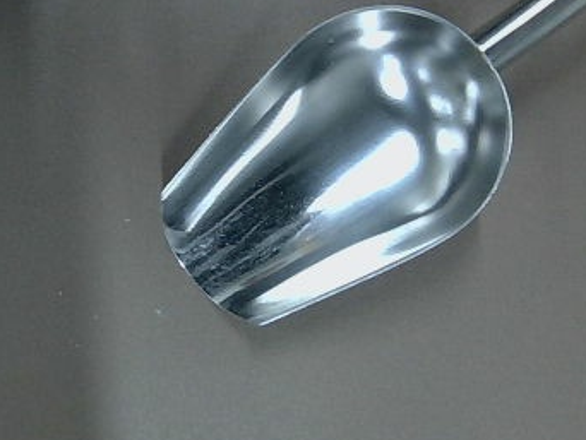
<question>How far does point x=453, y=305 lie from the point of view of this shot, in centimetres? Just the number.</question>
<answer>35.9</answer>
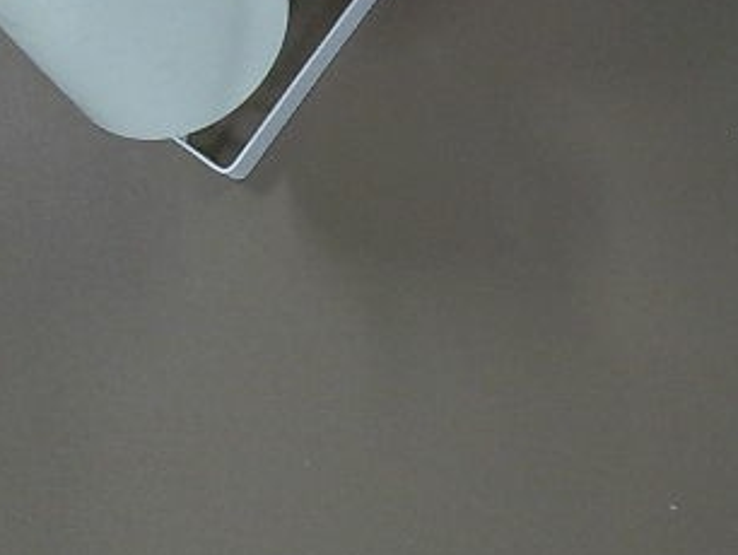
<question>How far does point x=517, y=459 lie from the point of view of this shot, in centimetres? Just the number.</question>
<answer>39.1</answer>
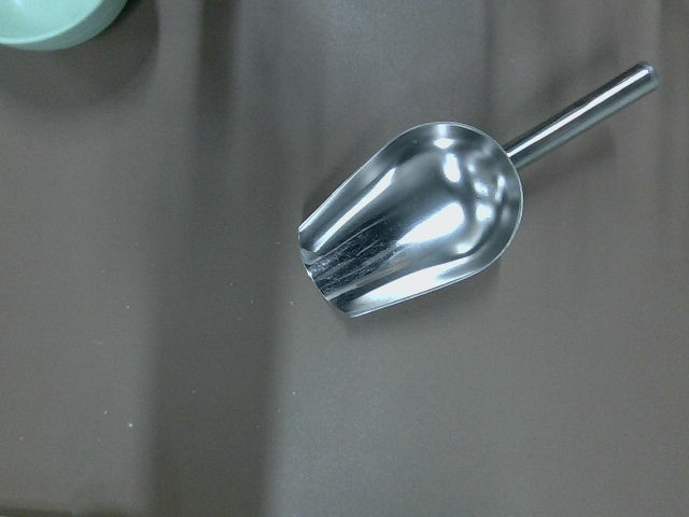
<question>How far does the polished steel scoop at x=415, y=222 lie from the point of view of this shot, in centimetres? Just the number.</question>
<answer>32.5</answer>
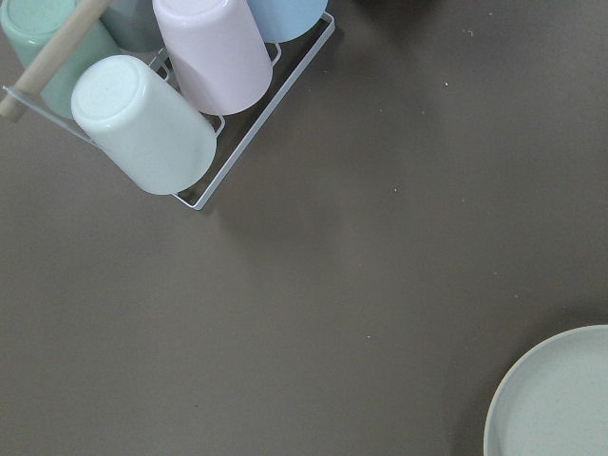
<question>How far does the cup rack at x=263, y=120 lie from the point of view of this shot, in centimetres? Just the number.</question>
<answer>42.2</answer>
